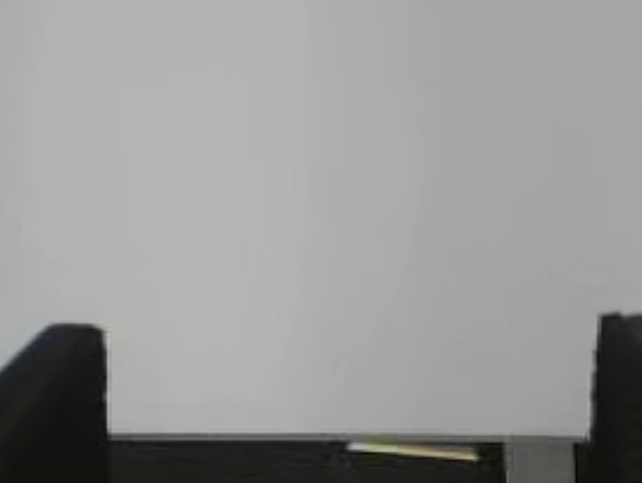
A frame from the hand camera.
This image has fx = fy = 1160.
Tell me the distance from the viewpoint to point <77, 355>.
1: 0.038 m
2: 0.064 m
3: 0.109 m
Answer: 3
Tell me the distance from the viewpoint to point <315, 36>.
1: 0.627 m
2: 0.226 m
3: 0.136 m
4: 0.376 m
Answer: 4
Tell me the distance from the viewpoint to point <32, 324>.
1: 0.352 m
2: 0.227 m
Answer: 1
